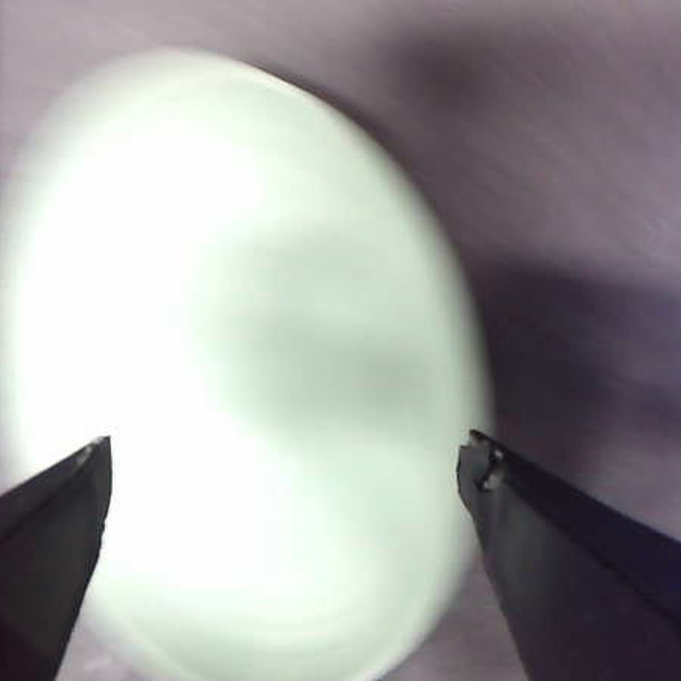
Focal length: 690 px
Which side of centre, right or left, is the only one the part of the plate located at (234,364) is absent from?
A: left
B: right
B

If this photo were printed as a transparency, would the plate located at (234,364) appear on the right or left when viewed face-up?
A: right
B: left
B

